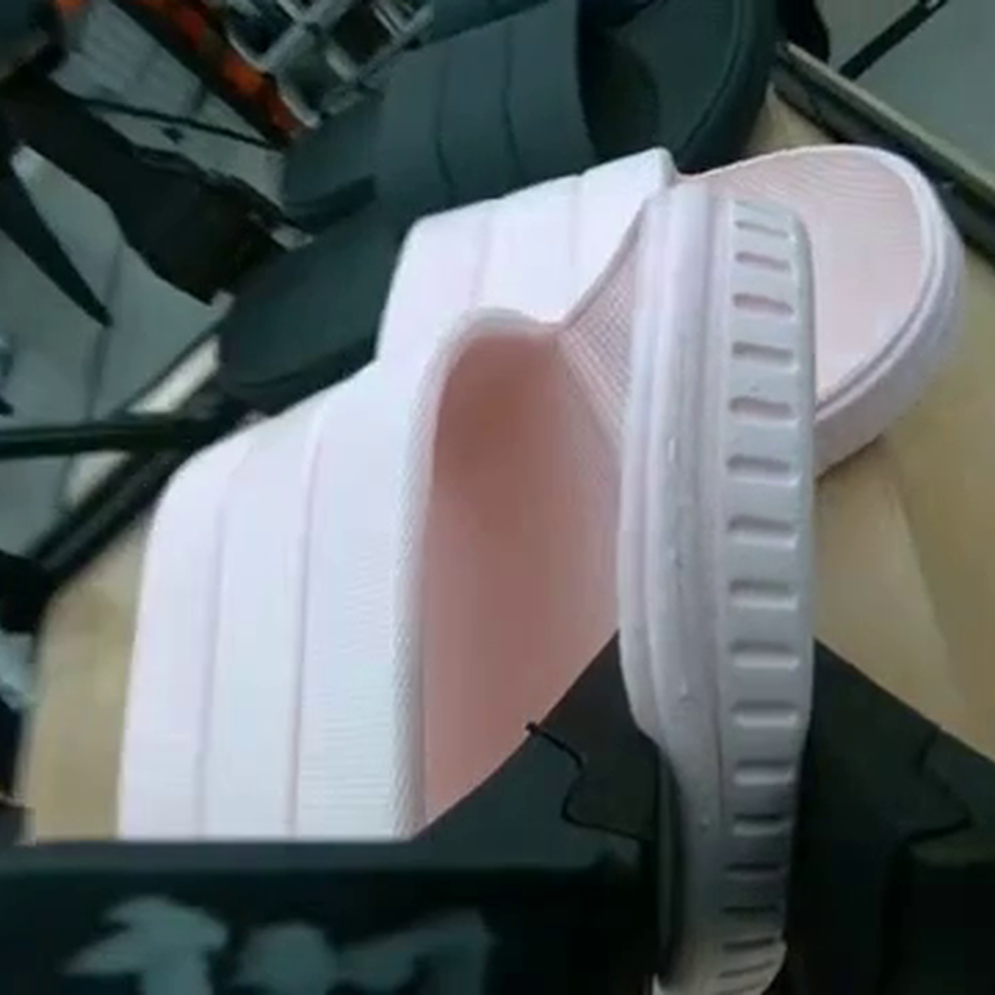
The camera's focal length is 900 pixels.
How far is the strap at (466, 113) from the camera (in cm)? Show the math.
Physical size ≈ 6.8 cm
Edge pixels: (381, 139), (579, 81)
Apparent size = sqrt((579 - 381)^2 + (139 - 81)^2) = 206 px
Distance from the camera = focal length * physical size / apparent size = 900 * 6.8 / 206 = 29.7 cm
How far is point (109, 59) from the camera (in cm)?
254.2
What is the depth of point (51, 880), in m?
0.035
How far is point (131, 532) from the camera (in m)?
0.804
